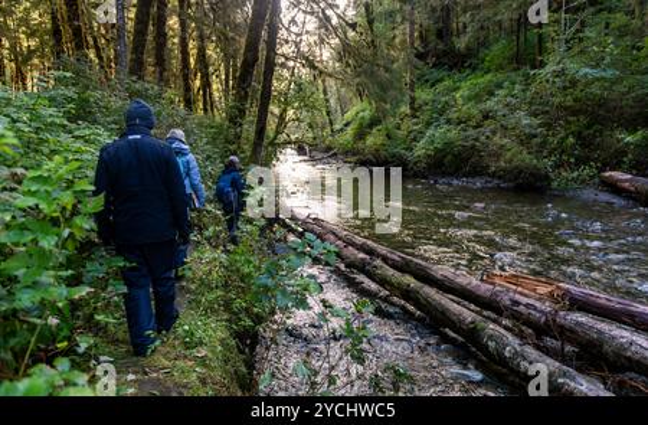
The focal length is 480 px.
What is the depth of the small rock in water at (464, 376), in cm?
530.1
